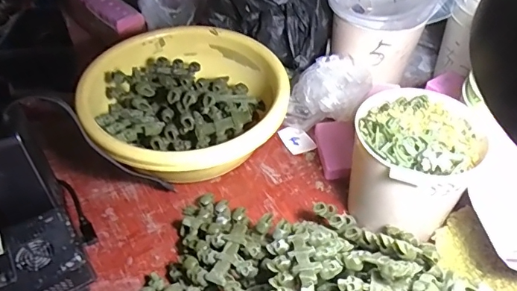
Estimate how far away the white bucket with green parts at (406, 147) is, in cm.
43.5
